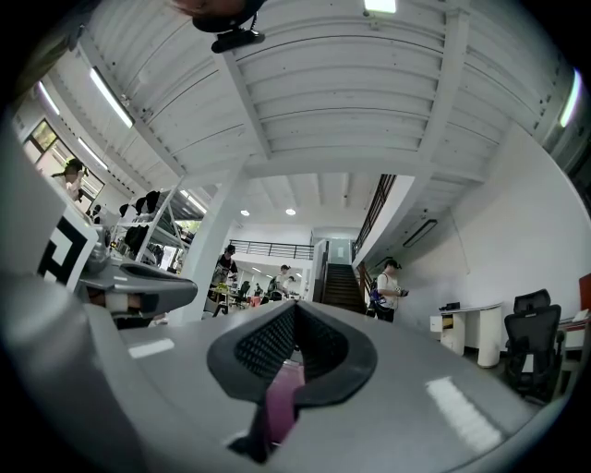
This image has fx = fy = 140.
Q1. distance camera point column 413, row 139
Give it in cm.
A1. 117.6 cm

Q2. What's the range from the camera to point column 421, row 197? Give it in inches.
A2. 74.0 in

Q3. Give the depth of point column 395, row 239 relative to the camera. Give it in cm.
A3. 317.8 cm

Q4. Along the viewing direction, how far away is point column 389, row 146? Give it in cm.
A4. 134.8 cm

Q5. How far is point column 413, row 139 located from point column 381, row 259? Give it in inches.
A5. 147.4 in

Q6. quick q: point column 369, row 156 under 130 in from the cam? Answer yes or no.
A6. yes

